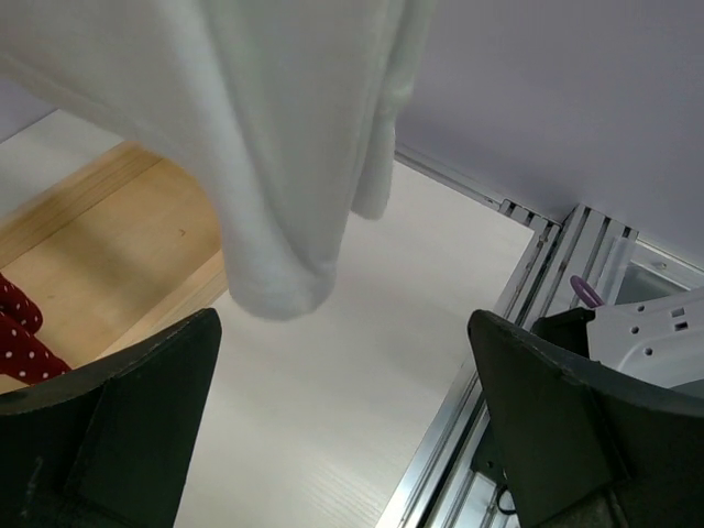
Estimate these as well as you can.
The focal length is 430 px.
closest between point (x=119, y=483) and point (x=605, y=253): point (x=119, y=483)
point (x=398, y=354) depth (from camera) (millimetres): 487
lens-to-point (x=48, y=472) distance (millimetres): 67
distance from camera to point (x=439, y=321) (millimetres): 512
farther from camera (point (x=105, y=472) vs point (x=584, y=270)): point (x=584, y=270)
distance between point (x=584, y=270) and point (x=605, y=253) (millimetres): 46
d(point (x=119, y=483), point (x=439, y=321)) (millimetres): 452
